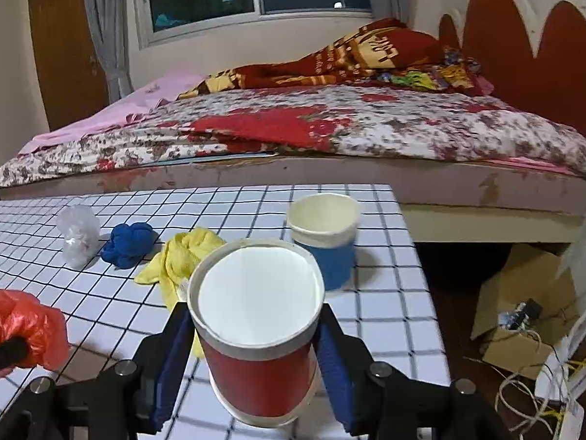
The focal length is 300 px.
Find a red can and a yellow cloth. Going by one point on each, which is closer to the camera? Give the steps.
Red can: pixel (256, 292), depth: about 11.1 cm
Yellow cloth: pixel (183, 250), depth: about 29.4 cm
Compare the depths: 11.1 < 29.4
Closer to the camera: red can
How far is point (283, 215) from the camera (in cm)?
42.7
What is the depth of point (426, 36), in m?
0.979
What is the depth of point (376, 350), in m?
0.220
